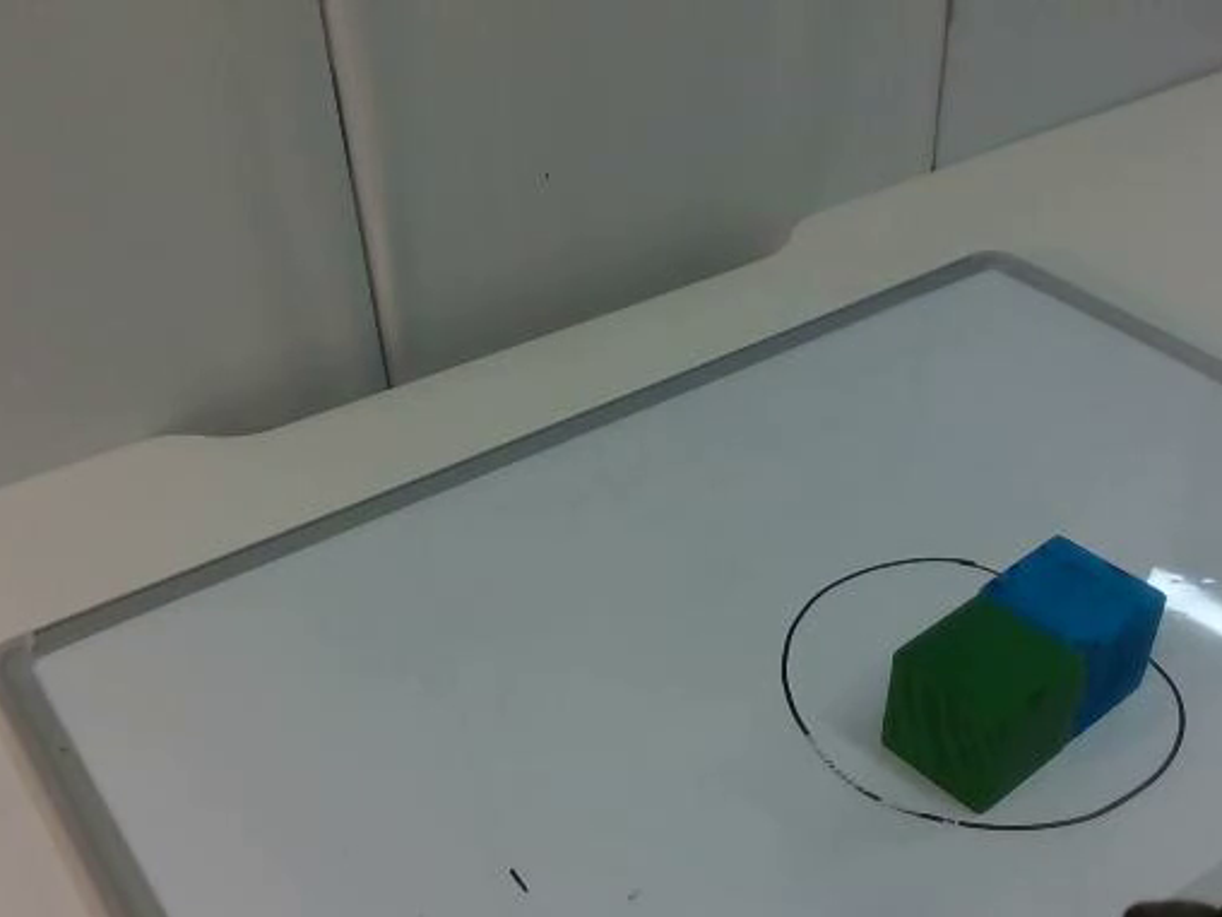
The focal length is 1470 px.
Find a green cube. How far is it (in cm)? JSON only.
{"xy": [977, 699], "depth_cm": 50.0}
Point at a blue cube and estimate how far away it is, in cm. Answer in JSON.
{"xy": [1086, 614], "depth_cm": 52.7}
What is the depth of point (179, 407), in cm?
74.4
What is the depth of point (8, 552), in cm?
67.1
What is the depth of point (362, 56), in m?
0.69
